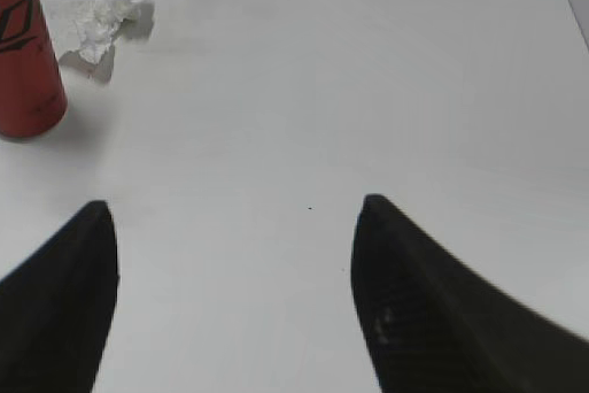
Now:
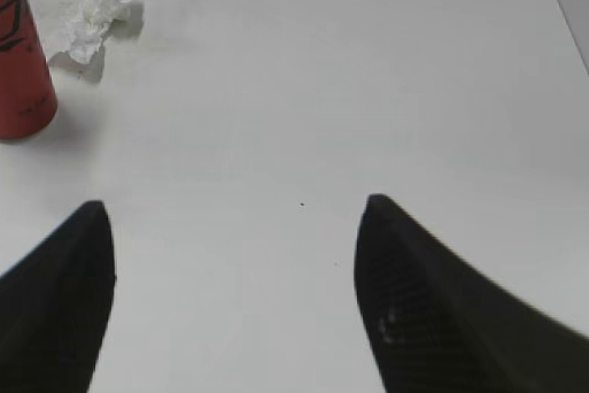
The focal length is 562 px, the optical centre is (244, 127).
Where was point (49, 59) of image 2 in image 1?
[60, 58]
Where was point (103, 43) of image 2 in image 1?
[113, 42]
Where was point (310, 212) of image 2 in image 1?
[319, 216]
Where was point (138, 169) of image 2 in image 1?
[146, 170]
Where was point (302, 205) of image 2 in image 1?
[307, 209]
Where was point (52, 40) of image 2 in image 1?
[62, 39]
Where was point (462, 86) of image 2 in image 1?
[473, 92]
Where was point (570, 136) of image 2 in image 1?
[582, 143]
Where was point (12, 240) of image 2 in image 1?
[19, 239]
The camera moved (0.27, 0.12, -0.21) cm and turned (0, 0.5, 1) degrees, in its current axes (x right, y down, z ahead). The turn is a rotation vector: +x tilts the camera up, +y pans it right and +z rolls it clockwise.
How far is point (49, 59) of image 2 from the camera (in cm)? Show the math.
In image 1: (60, 58)
Lens distortion: small
With the camera's turn undone = (60, 58) rotated by (0, -0.5, -1) degrees = (53, 61)
Parallax in x = 53 − 49 = 4 px, too small to triangulate
Depth ≈ 41.9 cm
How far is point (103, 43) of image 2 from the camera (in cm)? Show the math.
In image 1: (113, 42)
Lens distortion: small
With the camera's turn undone = (113, 42) rotated by (0, -0.5, -1) degrees = (106, 44)
Parallax in x = 106 − 103 = 3 px, too small to triangulate
Depth ≈ 44.4 cm
